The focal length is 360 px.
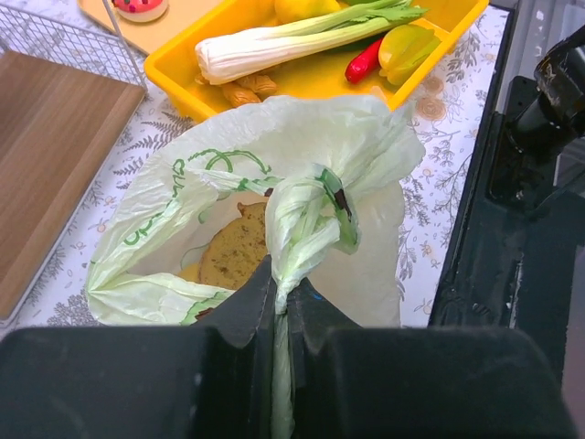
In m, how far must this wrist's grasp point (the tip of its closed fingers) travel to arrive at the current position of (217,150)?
0.07

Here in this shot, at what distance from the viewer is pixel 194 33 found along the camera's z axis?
0.40 metres

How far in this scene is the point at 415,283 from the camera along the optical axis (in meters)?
0.37

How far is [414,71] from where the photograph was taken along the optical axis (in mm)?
430

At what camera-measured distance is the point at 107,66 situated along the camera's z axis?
0.46 metres

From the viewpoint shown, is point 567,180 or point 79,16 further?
point 79,16

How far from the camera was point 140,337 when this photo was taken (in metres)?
0.03

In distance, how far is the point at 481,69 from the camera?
485mm

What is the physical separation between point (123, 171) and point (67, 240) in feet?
0.31

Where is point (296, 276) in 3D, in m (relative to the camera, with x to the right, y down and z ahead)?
(0.003, 0.017, 0.111)

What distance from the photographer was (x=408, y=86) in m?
0.39

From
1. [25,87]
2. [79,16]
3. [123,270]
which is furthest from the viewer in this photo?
[79,16]

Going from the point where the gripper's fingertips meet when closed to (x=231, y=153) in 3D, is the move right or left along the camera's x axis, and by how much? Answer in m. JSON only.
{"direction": "left", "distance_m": 0.024}

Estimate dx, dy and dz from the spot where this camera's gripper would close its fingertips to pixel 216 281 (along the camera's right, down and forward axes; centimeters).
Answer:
(-4.9, 2.4, 11.1)

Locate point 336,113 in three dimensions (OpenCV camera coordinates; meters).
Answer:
(0.023, -0.049, 0.161)

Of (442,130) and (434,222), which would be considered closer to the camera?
(434,222)

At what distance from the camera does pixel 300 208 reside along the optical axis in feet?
0.41

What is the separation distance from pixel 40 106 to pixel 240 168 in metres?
0.38

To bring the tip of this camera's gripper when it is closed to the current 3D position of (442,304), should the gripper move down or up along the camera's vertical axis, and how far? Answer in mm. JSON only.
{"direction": "down", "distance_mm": 64}

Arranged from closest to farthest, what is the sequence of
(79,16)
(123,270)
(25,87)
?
1. (123,270)
2. (25,87)
3. (79,16)

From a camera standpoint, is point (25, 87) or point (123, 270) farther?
point (25, 87)

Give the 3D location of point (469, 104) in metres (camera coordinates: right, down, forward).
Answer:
(0.239, -0.153, 0.461)

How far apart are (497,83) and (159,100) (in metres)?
0.45

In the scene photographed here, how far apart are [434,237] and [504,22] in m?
0.38

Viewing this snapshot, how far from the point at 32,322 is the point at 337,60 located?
1.505ft

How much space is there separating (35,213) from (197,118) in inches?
7.67

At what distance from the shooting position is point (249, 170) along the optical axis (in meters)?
0.17
